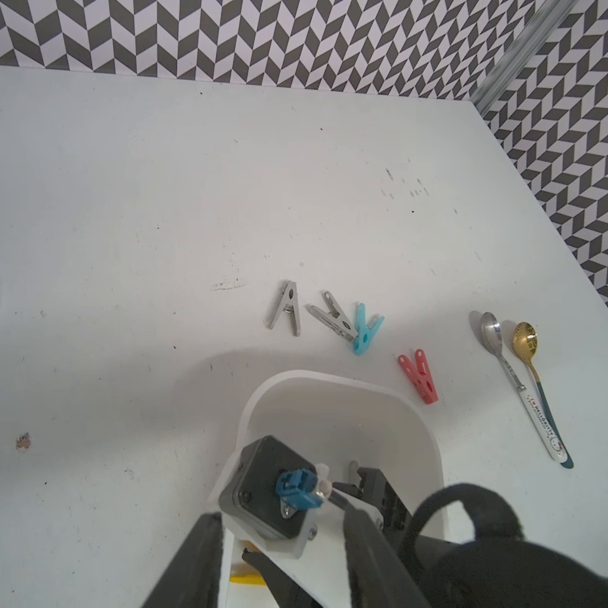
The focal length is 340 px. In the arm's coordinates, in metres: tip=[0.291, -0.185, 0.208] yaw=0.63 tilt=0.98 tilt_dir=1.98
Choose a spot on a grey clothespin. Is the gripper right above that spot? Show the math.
Grey clothespin: at (290, 296)
Where the gripper would land: (187, 515)
Error right in the picture ~ 0.090 m
Error up in the picture ~ 0.193 m
Picture right, in the arm's axes = (cos(yaw), sin(yaw)) = (cos(0.63), sin(0.63)) = (0.808, 0.589)
Picture up, in the arm's axes = (-sin(yaw), cos(yaw)) = (-0.589, 0.808)
Move = error right * picture right + error up * picture up = 0.090 * (0.808, 0.589) + 0.193 * (-0.589, 0.808) = (-0.041, 0.209) m
New position = tip + move = (0.291, -0.185) + (-0.041, 0.209) = (0.250, 0.024) m
Distance to move = sqrt((-0.041)**2 + 0.209**2) = 0.213 m
Lined up (within 0.02 m)? 0.213 >= 0.02, so no
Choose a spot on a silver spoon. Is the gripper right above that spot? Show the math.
Silver spoon: at (489, 321)
Where the gripper would land: (187, 515)
Error right in the picture ~ 0.355 m
Error up in the picture ~ 0.202 m
Picture right, in the arm's axes = (cos(yaw), sin(yaw)) = (cos(0.63), sin(0.63)) = (0.808, 0.589)
Picture up, in the arm's axes = (-sin(yaw), cos(yaw)) = (-0.589, 0.808)
Move = error right * picture right + error up * picture up = 0.355 * (0.808, 0.589) + 0.202 * (-0.589, 0.808) = (0.168, 0.372) m
New position = tip + move = (0.291, -0.185) + (0.168, 0.372) = (0.459, 0.187) m
Distance to move = sqrt(0.168**2 + 0.372**2) = 0.408 m
Lined up (within 0.02 m)? 0.408 >= 0.02, so no
